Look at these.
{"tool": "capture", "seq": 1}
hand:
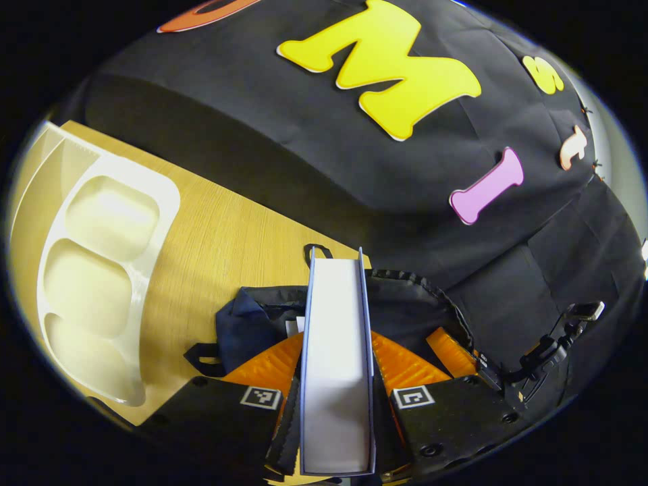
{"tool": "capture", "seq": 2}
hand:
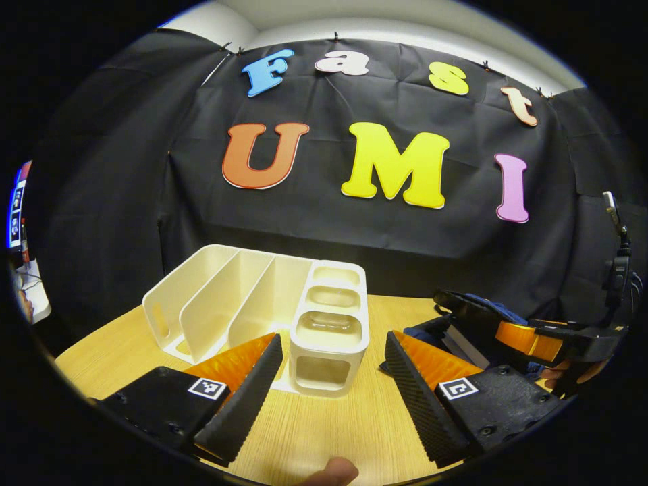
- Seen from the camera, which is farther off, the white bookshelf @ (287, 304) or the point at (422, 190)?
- The point at (422, 190).
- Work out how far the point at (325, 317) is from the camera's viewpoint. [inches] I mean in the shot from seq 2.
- ~11.9 inches.
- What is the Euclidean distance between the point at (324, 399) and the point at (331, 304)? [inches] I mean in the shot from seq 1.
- ~2.6 inches.
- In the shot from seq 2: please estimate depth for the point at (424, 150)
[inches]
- ~24.1 inches.
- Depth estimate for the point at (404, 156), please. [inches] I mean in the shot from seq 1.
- ~17.9 inches.
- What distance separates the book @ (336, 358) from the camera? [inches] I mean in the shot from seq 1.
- ~4.0 inches.
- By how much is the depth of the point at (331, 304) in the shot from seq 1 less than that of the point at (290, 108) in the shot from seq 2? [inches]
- 20.0 inches.
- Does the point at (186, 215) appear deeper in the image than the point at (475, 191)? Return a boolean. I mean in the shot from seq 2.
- True
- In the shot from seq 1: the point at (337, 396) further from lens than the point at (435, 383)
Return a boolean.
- True
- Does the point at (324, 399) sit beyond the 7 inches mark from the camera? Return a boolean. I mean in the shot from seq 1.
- False
